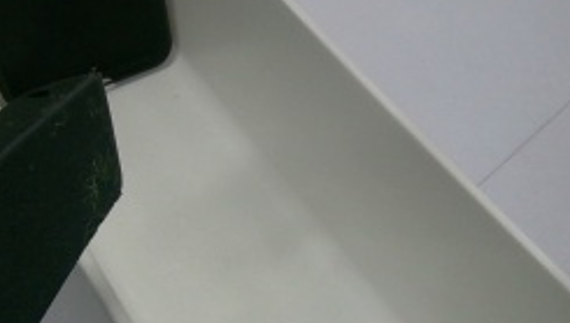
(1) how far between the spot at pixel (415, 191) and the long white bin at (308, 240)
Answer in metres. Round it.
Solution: Looks like 0.08 metres.
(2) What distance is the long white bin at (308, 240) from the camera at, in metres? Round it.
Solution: I'd estimate 0.23 metres.
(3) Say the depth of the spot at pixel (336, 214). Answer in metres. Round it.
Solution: It's roughly 0.21 metres from the lens.
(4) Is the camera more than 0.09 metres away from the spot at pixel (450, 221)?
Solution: Yes
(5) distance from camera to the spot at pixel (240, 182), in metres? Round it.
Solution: The depth is 0.24 metres.
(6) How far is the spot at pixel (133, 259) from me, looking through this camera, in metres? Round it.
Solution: Around 0.21 metres.
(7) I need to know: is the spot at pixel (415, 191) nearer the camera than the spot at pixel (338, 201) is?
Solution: Yes
